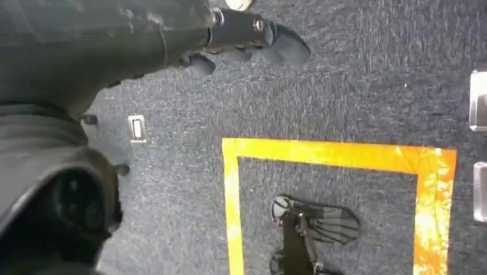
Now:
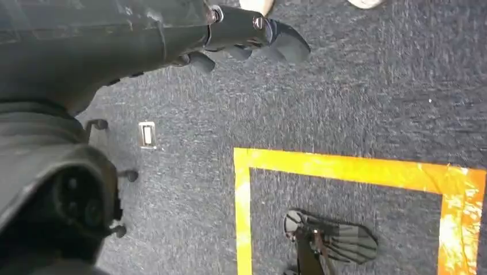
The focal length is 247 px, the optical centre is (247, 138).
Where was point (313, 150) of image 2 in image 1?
[297, 138]
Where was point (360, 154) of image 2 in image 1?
[342, 140]
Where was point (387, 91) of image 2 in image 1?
[366, 78]
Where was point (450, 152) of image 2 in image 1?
[424, 134]
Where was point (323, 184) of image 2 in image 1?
[307, 170]
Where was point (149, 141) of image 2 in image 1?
[138, 135]
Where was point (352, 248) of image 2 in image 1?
[335, 229]
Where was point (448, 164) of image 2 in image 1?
[423, 145]
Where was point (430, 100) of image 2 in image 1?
[405, 85]
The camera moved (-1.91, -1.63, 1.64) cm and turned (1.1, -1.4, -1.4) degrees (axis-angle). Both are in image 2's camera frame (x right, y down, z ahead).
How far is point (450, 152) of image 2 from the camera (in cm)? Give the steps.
Same point in image 1: (424, 134)
Lens distortion: small
With the camera's turn undone = (424, 134) rotated by (-1.1, 1.4, 1.4) degrees = (433, 143)
Parallax in x = 433 − 450 = -17 px
Pixels from centre = 433 − 247 = 186 px
Depth = (focal length × move right − pixels from centre × move ahead) / parallax = (247 × (-1.91) − 186 × 1.64) / (-17) = (-471.77 − 305.04) / (-17) = -776.81 / (-17) = 45.7 cm
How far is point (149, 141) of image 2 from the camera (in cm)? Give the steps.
Same point in image 1: (138, 135)
Lens distortion: small
With the camera's turn undone = (138, 135) rotated by (-1.1, 1.4, 1.4) degrees = (145, 137)
Parallax in x = 145 − 149 = -4 px, too small to triangulate
Depth by eye ≈ 96.8 cm
